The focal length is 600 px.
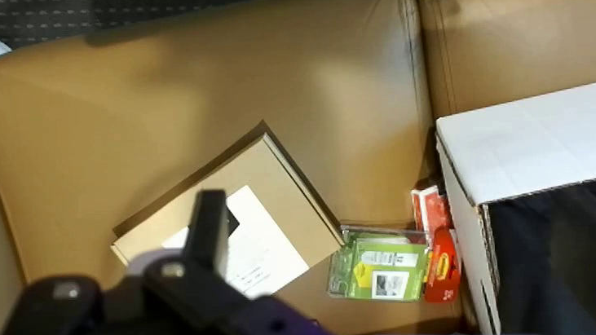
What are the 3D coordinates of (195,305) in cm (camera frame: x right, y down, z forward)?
(-1.8, 2.4, 10.3)

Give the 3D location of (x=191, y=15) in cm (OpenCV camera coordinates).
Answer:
(-13.4, -19.2, 74.3)

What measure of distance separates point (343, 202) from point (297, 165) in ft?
0.27

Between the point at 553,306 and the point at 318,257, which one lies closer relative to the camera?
the point at 553,306

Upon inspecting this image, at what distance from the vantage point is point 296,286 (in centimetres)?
76.2

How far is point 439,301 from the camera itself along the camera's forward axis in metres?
0.78

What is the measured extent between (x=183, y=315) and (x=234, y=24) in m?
0.65

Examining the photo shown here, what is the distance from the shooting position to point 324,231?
70.4 cm

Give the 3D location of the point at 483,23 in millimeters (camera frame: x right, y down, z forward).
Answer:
(221, -172, 717)

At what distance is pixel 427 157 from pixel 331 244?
0.17 m

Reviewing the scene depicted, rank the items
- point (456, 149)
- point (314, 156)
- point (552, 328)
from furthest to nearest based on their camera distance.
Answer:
1. point (314, 156)
2. point (456, 149)
3. point (552, 328)

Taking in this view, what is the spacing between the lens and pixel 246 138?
0.72m

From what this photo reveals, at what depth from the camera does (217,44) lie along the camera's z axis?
717 mm

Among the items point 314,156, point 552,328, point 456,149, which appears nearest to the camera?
point 552,328

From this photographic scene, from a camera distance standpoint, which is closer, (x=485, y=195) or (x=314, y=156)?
(x=485, y=195)

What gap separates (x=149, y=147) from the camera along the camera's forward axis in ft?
2.35

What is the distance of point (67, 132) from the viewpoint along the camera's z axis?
0.70m

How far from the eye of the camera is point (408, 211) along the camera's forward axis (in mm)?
760

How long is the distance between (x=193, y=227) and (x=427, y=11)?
649mm

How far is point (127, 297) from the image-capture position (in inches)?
4.49

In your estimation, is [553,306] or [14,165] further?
[14,165]

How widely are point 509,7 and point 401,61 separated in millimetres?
140

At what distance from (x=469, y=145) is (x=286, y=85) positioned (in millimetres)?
231
